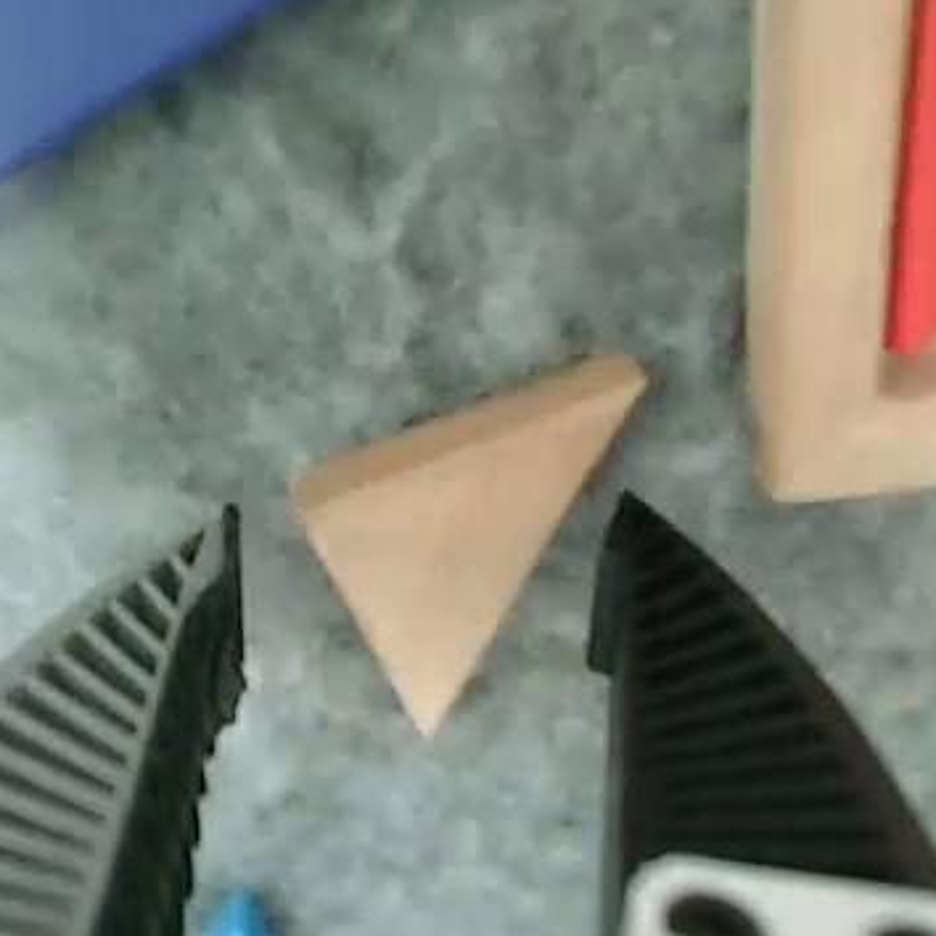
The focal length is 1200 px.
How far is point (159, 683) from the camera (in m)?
0.10
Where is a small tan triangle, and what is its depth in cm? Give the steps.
Location: (432, 522)
Edges: (364, 447), (540, 554)
Size in the image = sqrt((540 - 364)^2 + (554 - 447)^2) = 206 px
Real size ≈ 1.9 cm
Distance = focal length * real size / size in the image = 1200 * 1.9 / 206 = 11.1 cm
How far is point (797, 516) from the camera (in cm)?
12.6
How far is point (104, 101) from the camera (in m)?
0.10
